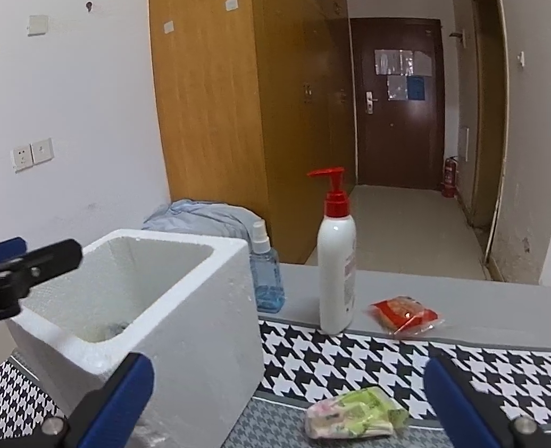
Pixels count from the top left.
1. Measured from the camera, is the point at (90, 106) farther than the point at (40, 168)? (yes/no)
Yes
2. Find the depth of the point at (67, 282). Measure in centimetres. Roughly is fine.
27 centimeters
3. how far away is the point at (67, 282) from the point at (506, 426)
Measure in centimetres. Roughly is fine.
34 centimeters
